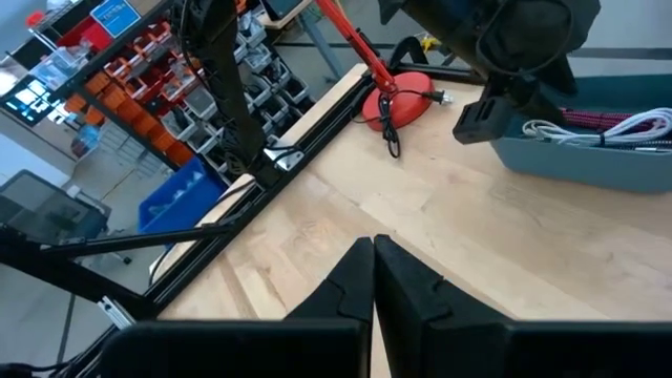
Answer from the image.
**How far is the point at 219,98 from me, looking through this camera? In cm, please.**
52.4

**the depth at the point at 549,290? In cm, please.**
34.0

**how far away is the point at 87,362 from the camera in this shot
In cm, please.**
67.5

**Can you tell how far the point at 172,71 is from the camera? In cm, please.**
215.9

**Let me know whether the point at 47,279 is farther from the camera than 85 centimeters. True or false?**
False

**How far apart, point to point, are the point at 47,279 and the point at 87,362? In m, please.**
0.238

